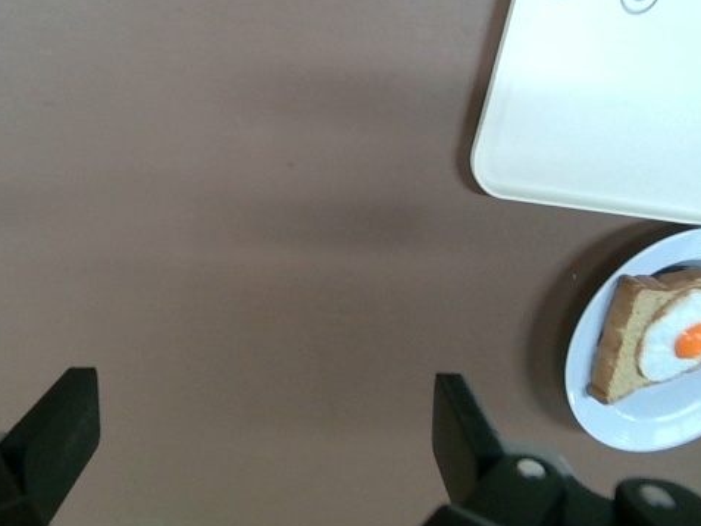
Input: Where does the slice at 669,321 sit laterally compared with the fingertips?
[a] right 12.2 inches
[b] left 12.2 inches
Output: a
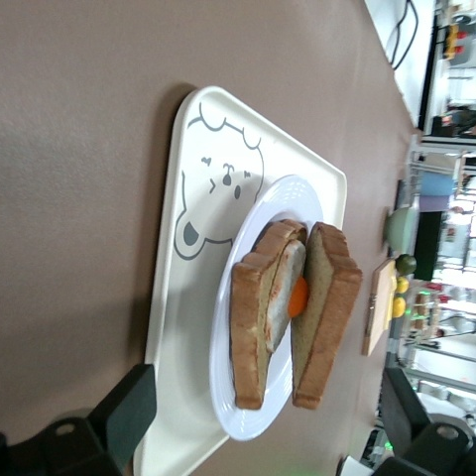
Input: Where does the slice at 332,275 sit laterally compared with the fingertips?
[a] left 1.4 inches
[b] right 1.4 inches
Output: b
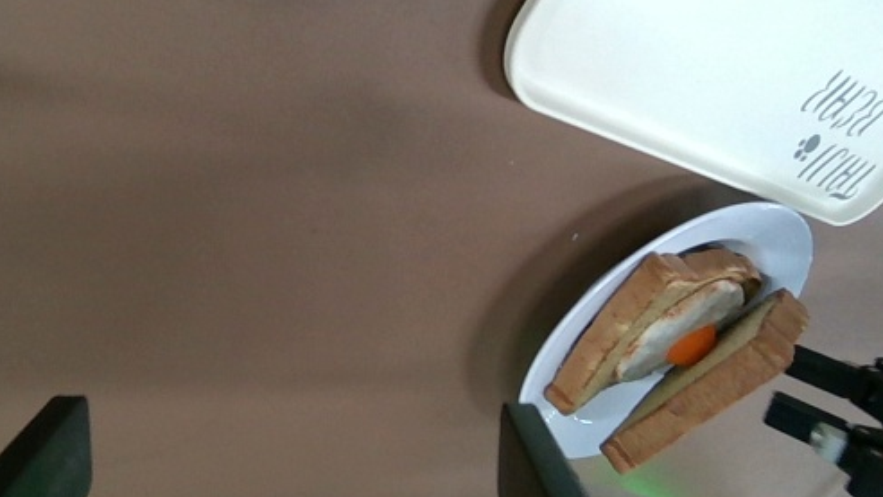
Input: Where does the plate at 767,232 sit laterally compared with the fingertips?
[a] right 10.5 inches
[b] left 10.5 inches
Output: a
